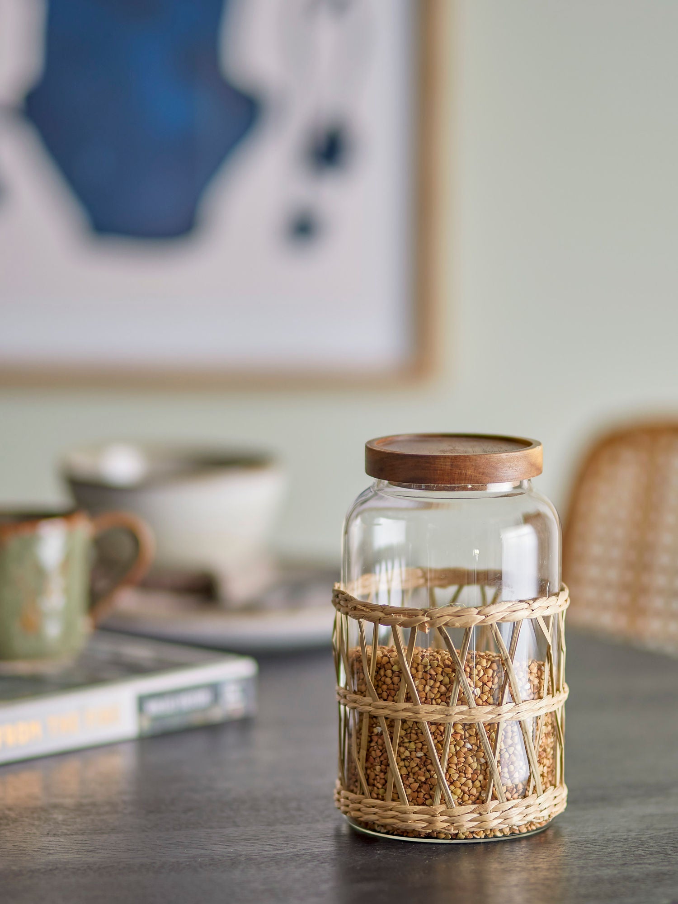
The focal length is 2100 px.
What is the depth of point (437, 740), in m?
1.141
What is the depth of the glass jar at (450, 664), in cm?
115.3
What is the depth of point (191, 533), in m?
1.701
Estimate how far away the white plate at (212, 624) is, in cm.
158.6
